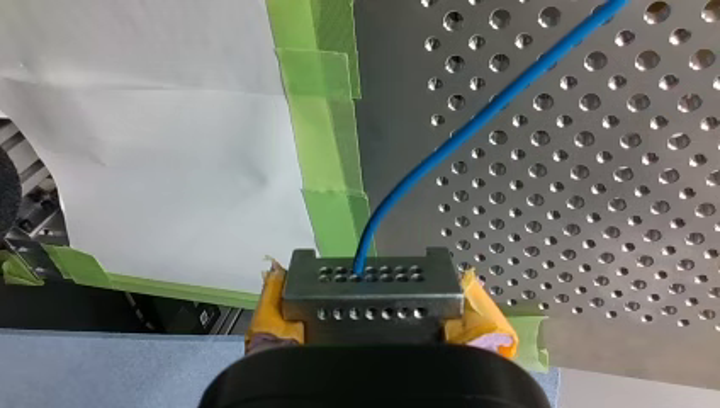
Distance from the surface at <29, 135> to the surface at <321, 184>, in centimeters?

26.4 cm

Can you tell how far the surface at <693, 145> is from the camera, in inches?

9.3 in

